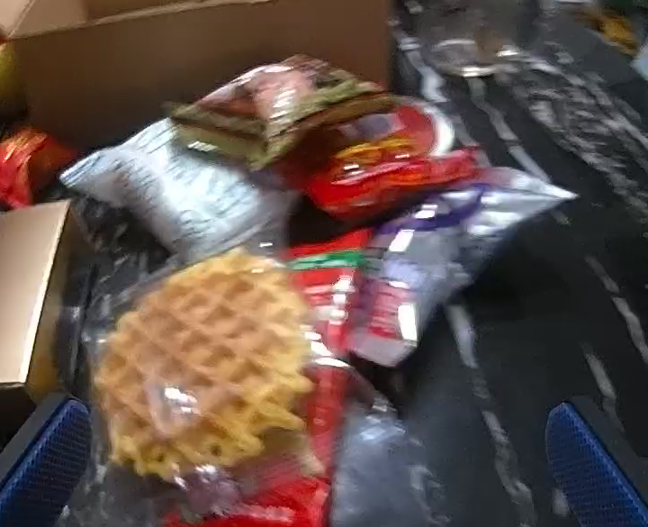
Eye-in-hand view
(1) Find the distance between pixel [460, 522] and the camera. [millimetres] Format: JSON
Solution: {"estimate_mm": 180}
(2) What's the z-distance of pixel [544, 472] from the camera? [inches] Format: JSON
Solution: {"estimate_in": 7.5}
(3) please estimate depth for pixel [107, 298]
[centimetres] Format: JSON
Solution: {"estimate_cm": 25.0}
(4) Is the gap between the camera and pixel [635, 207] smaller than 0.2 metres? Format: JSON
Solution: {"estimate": false}
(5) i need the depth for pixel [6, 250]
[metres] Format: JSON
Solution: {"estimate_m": 0.219}
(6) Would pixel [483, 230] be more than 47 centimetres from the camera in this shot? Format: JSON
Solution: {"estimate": false}
